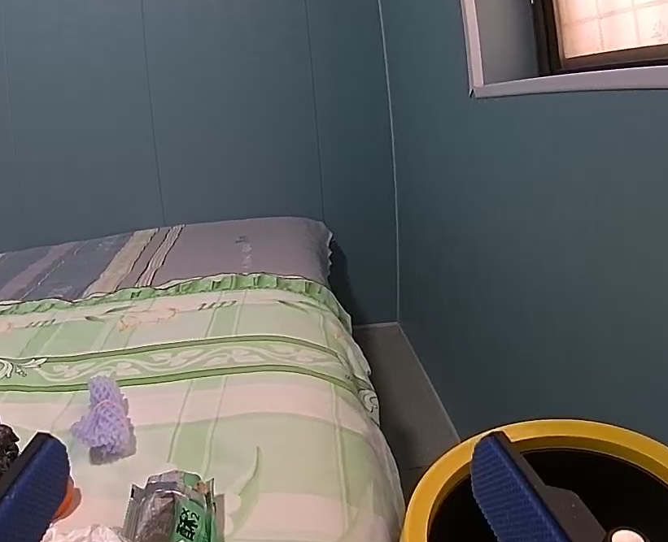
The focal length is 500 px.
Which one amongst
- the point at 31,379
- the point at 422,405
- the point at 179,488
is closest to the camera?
the point at 179,488

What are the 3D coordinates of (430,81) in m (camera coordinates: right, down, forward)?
(0.264, -0.502, 1.253)

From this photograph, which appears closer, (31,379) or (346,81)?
(31,379)

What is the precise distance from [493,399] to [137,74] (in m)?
1.57

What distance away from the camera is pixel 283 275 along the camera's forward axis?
3.587 feet

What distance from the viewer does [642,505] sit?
1.168 feet

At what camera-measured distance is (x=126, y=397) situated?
0.56m

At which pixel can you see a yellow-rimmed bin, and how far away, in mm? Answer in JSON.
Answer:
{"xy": [626, 490], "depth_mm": 375}

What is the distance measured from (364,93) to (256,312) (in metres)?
1.21

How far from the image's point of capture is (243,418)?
0.50m

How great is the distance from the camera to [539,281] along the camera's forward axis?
2.575ft

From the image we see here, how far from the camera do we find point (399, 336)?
1874mm

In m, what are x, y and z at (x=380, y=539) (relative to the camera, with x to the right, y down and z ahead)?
(0.043, 0.216, 0.362)

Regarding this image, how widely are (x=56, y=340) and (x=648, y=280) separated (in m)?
0.87

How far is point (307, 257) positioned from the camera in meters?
1.29

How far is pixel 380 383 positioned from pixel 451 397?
0.31 meters

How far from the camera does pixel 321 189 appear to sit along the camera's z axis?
181.5cm

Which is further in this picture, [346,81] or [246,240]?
[346,81]
